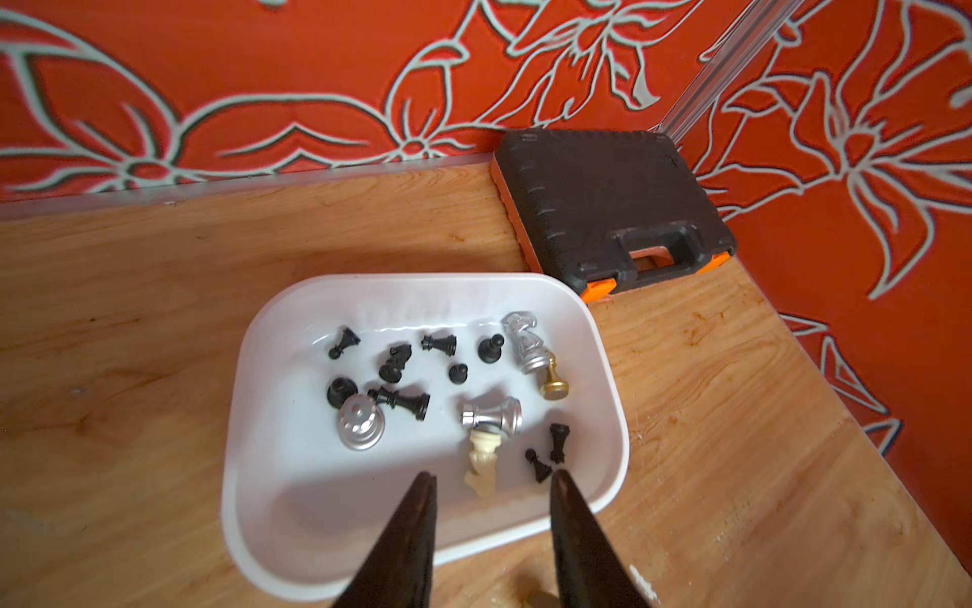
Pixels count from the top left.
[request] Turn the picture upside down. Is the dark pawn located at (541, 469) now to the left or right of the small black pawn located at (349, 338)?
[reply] left
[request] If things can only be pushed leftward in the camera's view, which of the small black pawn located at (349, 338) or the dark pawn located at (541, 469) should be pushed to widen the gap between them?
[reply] the small black pawn
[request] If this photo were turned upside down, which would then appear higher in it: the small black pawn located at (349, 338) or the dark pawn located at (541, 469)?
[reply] the dark pawn
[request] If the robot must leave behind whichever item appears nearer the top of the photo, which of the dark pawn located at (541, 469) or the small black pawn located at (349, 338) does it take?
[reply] the dark pawn
